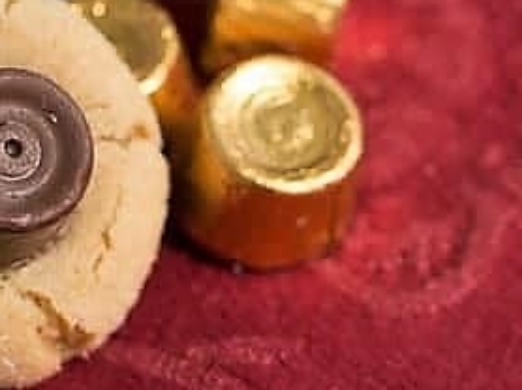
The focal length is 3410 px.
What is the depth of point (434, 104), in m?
0.389
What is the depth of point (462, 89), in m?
0.391
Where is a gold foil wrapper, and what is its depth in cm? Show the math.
Position in the image: (271, 164)
Edge pixels: (245, 265), (301, 60)
Span in the image = sqrt((301 - 245)^2 + (265 - 60)^2) = 213 px
True span: about 2.3 cm
Distance = focal length * true span / span in the image = 3410 * 2.3 / 213 = 36.8 cm
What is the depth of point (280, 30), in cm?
38.1
